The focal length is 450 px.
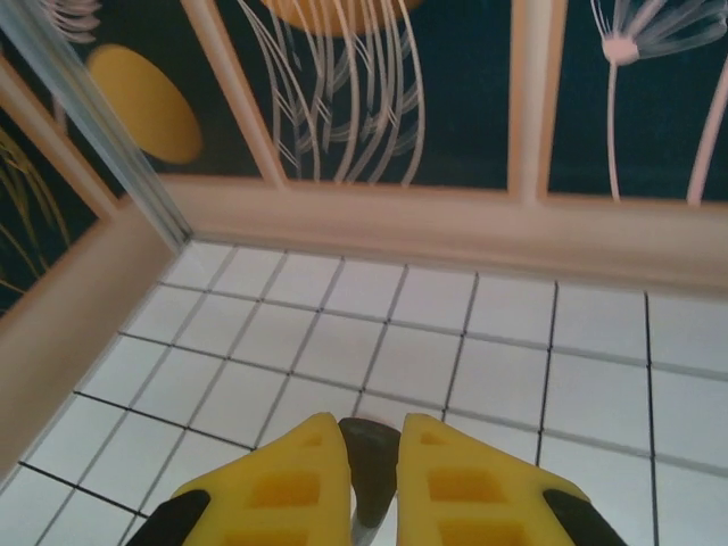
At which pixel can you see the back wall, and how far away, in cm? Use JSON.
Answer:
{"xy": [455, 228], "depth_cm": 60.9}

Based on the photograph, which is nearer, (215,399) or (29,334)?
(215,399)

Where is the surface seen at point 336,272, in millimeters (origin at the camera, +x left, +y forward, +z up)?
(41, 669, 8)

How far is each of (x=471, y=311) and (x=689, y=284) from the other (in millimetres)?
256

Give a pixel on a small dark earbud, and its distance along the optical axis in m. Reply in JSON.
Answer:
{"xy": [370, 472], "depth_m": 0.090}

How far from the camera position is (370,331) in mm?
586

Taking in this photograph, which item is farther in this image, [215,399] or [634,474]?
[215,399]

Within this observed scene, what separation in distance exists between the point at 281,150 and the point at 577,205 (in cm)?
38.1

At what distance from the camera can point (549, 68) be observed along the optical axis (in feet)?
1.355

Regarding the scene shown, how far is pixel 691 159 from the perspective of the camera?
0.432m

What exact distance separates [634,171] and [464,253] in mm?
231

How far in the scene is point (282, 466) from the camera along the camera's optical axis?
0.232 ft

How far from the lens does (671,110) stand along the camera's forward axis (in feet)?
1.327

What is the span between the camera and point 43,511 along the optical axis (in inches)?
20.43

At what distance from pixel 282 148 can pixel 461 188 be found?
24.4 centimetres

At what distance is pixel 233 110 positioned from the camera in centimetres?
58.5

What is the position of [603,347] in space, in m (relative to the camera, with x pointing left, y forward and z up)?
(-0.270, 0.503, -0.079)

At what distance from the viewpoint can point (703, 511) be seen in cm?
38.7
